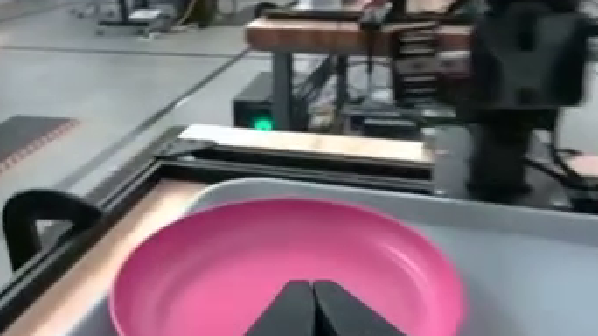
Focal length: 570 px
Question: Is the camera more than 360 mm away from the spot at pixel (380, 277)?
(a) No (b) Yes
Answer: (b) Yes

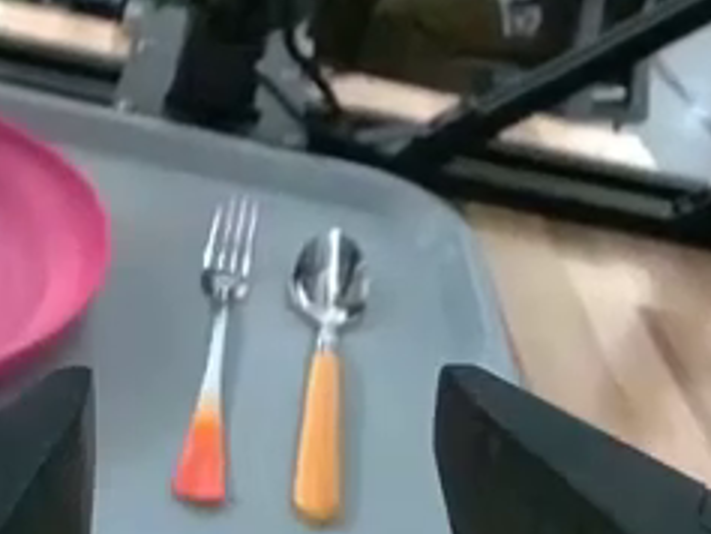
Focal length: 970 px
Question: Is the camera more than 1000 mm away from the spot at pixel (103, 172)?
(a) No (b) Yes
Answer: (a) No

